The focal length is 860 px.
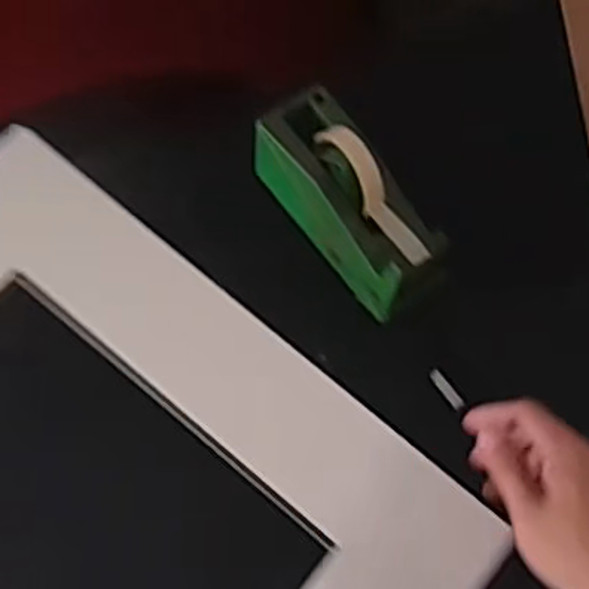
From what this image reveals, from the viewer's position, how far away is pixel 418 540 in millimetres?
521

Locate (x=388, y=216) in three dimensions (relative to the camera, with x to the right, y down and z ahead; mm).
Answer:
(83, -69, 735)

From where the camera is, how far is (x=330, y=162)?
0.743 m

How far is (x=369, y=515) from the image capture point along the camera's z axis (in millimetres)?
534

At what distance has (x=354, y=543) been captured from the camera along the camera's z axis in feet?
1.738

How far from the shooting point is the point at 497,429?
1.715 feet

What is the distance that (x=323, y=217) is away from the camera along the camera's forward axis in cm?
76.7

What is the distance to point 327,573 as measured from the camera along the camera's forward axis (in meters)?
0.527

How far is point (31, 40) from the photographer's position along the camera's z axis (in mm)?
1245

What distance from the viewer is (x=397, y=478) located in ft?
1.755
